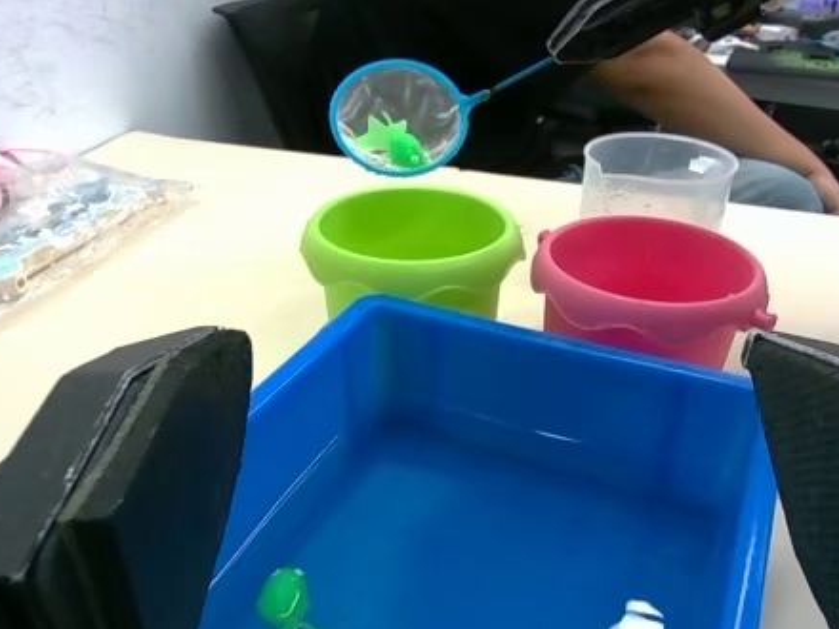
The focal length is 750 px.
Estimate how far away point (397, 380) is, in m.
0.354
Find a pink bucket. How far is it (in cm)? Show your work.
Position in the image: (664, 307)
Edges: (535, 260), (768, 311)
Apparent size = √((768 − 535)² + (311 − 260)²) = 239 px
True size ≈ 10.9 cm
Depth = focal length × true size ÷ apparent size = 750 × 10.9 ÷ 239 = 34.2 cm
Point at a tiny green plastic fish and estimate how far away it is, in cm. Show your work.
Position in the image: (386, 136)
Edges: (369, 127), (430, 159)
Apparent size = √((430 − 369)² + (159 − 127)²) = 69 px
True size ≈ 4.0 cm
Depth = focal length × true size ÷ apparent size = 750 × 4.0 ÷ 69 = 43.5 cm
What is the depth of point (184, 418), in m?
0.071
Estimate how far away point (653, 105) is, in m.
0.928
